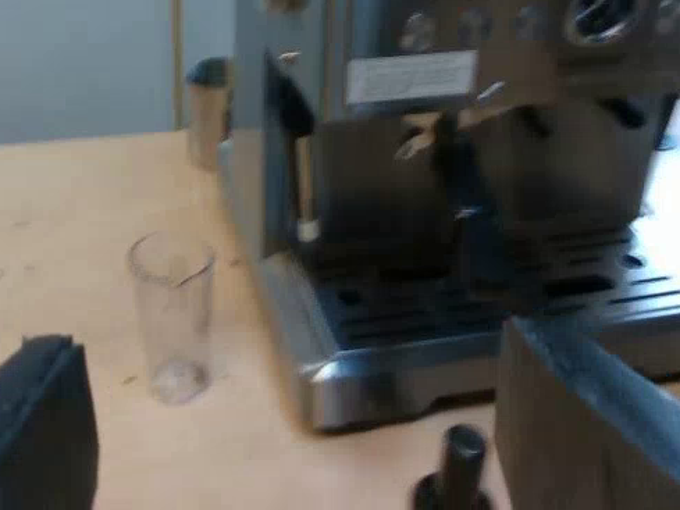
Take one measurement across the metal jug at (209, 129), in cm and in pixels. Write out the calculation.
Real size ≈ 10.5 cm
Edge pixels: (208, 59), (211, 170)
Size in the image = sqrt((211 - 208)^2 + (170 - 59)^2) = 111 px
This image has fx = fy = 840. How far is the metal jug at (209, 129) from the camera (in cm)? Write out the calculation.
Depth = focal length * real size / size in the image = 840 * 10.5 / 111 = 79.5 cm
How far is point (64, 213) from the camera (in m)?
0.74
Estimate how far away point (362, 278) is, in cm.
59.4
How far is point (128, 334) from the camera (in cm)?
61.9
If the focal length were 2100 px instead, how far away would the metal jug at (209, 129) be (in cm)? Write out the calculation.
Depth = focal length * real size / size in the image = 2100 * 10.5 / 111 = 198.6 cm
